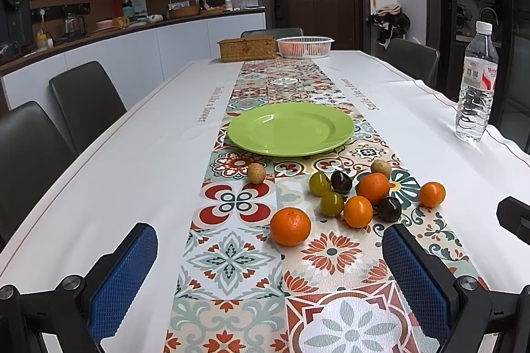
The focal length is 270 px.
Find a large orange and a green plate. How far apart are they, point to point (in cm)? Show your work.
Large orange: pixel (289, 223), depth ≈ 24.7 cm
Green plate: pixel (286, 129), depth ≈ 49.2 cm
Difference across the image ≈ 10.4 cm
Depth difference = 49.2 - 24.7 = 24.5 cm
Straight-line distance = √(difference across the image² + depth difference²) = √(10.4² + 24.5²) = 26.6 cm
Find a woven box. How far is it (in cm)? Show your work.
Position in the image: (261, 46)
Edges: (220, 51), (276, 46)
Apparent size = √((276 - 220)² + (51 - 46)²) = 56 px
True size ≈ 25.1 cm
Distance from the camera = focal length · true size / apparent size = 270 · 25.1 / 56 = 121.0 cm
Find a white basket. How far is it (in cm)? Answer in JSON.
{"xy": [298, 46], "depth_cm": 114.2}
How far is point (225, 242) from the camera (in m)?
0.271
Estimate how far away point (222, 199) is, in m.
0.335
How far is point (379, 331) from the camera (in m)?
0.166
